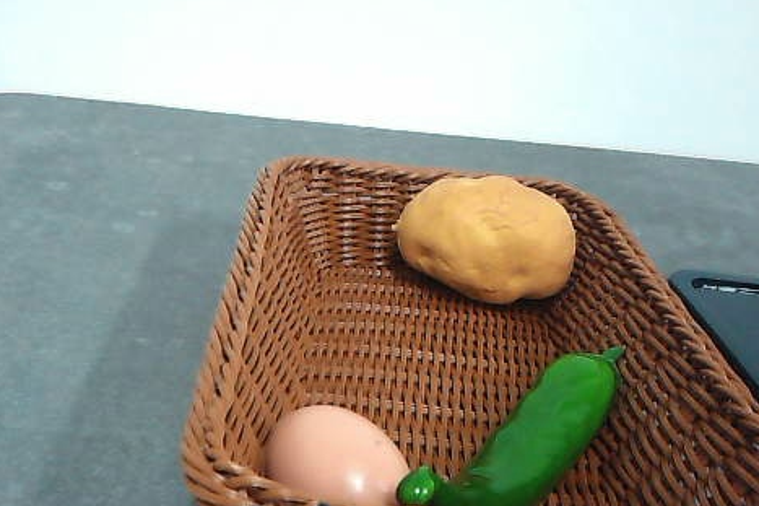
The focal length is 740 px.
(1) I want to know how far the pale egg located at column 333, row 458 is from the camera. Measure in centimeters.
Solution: 24.2 cm.
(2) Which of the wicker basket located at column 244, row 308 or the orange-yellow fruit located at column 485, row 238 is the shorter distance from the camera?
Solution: The wicker basket.
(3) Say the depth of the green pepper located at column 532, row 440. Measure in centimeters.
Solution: 27.4 cm.
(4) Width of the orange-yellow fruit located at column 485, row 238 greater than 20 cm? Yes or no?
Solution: No.
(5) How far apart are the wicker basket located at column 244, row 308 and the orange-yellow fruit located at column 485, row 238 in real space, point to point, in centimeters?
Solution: 15.0 cm.
